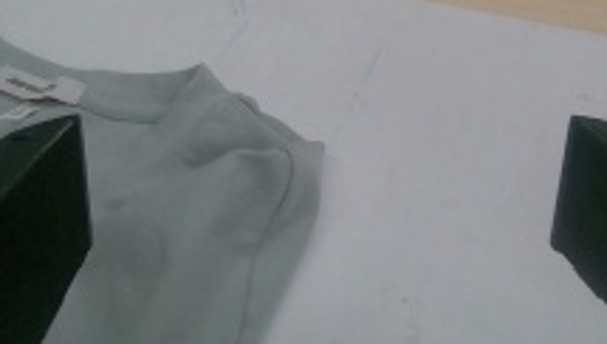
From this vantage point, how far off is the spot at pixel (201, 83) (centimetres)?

26.0 centimetres

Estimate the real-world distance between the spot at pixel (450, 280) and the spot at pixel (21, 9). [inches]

10.8 inches

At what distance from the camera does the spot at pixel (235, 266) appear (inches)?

8.6 inches

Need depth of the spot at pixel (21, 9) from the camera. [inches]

13.2 inches

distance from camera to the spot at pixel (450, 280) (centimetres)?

21.2 centimetres

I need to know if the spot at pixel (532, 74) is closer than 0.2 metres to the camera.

No

